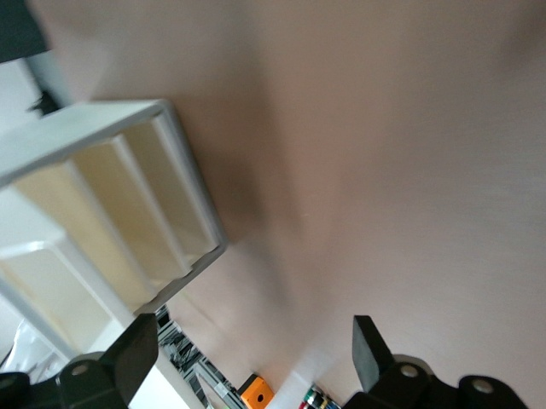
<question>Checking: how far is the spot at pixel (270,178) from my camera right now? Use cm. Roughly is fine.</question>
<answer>40 cm.</answer>
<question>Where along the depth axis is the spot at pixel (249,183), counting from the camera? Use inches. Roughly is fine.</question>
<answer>17 in.</answer>
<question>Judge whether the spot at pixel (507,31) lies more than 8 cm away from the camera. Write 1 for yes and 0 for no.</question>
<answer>1</answer>
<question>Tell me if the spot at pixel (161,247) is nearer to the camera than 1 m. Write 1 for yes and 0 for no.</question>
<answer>1</answer>
